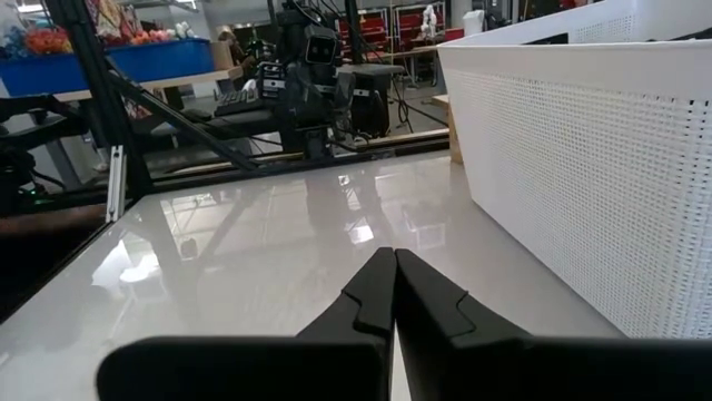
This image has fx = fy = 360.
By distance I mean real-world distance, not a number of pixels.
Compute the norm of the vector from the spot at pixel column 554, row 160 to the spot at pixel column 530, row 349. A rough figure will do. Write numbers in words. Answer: twenty-nine centimetres
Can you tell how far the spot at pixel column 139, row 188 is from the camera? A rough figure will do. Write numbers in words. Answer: sixty-eight centimetres
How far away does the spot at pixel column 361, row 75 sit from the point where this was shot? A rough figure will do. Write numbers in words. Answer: sixty centimetres
